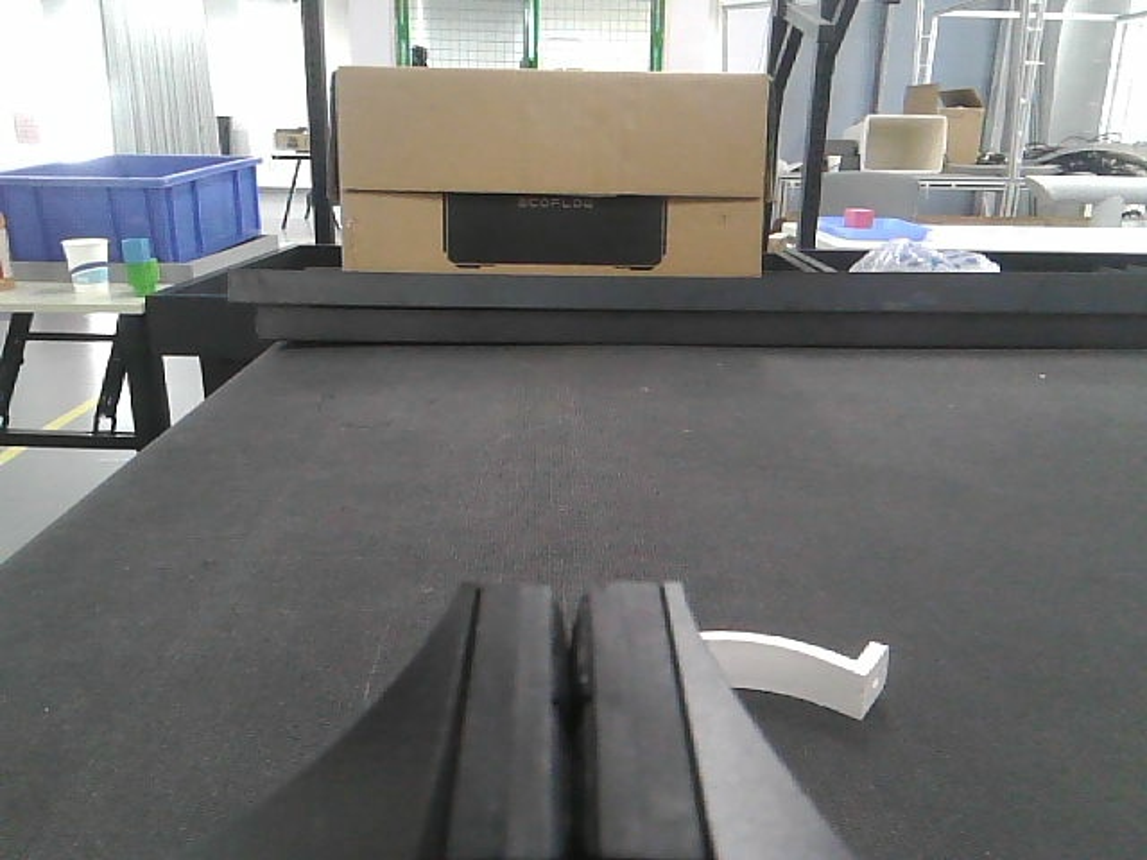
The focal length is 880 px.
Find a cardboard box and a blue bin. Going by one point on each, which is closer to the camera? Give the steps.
Cardboard box: pixel (524, 171), depth ≈ 92.7 cm
Blue bin: pixel (192, 205), depth ≈ 153.9 cm
Compare the depths: 92.7 < 153.9
Closer: cardboard box
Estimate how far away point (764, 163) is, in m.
1.000
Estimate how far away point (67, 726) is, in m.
0.359
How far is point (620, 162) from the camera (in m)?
0.927
